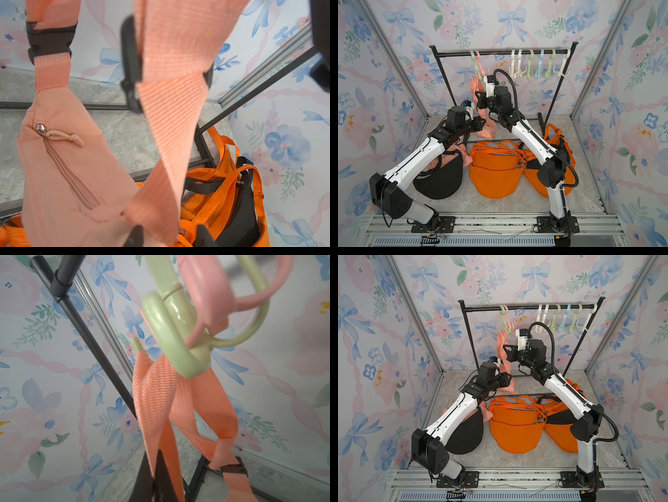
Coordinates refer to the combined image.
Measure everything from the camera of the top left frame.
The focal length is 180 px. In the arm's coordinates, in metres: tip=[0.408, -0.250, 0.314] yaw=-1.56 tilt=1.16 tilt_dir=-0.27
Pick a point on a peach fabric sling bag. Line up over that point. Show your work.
Peach fabric sling bag: pixel (74, 188)
Spot straight below the gripper: (170, 231)
Gap right in the image ~ -0.046 m
Gap up in the image ~ 0.036 m
Image right, in the arm's axes = (cos(yaw), sin(yaw)) = (cos(-1.56), sin(-1.56)) = (0.011, -1.000)
Image up, in the arm's axes = (-sin(yaw), cos(yaw)) = (1.000, 0.011)
Move = gap right * image right + gap up * image up = -0.046 * (0.011, -1.000) + 0.036 * (1.000, 0.011) = (0.035, 0.046) m
New position = tip + move = (0.408, -0.250) + (0.035, 0.046) = (0.443, -0.204) m
Length of the move = sqrt(0.035**2 + 0.046**2) = 0.058 m
Lined up before moving (within 0.02 m)? 0.058 >= 0.02, so no
